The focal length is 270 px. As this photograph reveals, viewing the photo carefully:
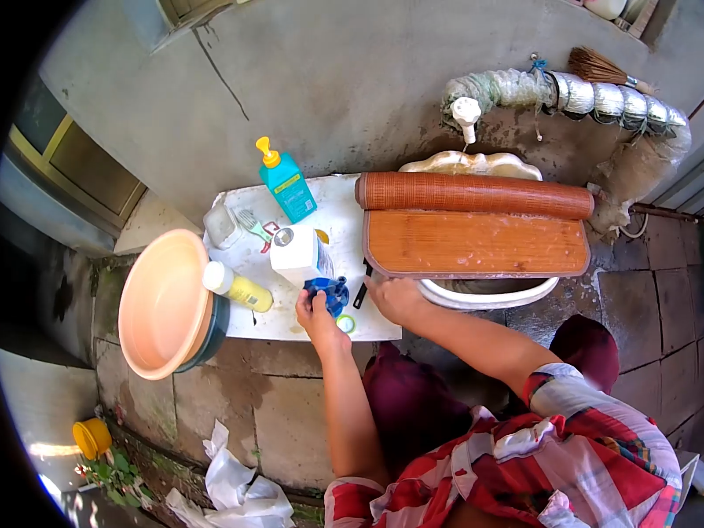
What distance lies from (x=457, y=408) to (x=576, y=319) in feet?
1.259

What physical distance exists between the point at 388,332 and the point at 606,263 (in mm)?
1162

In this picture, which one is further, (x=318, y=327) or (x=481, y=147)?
(x=481, y=147)

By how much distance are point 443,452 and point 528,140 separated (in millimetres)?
710

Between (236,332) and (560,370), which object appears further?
(236,332)

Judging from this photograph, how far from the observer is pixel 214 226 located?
2.365ft

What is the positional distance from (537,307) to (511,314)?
12.5 cm

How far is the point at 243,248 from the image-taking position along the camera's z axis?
725 millimetres

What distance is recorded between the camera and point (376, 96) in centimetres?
47.5

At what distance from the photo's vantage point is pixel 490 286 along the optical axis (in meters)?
0.747

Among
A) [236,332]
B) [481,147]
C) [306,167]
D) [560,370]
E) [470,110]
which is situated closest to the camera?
[560,370]

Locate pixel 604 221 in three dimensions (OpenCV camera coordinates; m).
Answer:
(0.837, -0.155, 0.603)

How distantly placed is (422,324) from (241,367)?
0.896 m

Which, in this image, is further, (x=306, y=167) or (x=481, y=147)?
(x=306, y=167)

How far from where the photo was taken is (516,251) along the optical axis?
0.539m

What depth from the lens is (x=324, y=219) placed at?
705 millimetres

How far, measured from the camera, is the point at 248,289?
1.772 ft

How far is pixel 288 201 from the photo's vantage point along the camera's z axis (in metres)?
0.611

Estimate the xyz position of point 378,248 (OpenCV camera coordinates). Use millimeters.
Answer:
(56, -33, 582)

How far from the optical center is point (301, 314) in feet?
1.511

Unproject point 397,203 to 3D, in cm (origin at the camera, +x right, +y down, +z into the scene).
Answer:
(9.7, -13.1, 57.4)

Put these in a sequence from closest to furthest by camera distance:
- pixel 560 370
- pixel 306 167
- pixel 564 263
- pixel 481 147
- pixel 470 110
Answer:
pixel 560 370 → pixel 470 110 → pixel 564 263 → pixel 481 147 → pixel 306 167

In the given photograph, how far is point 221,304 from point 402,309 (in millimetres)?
414
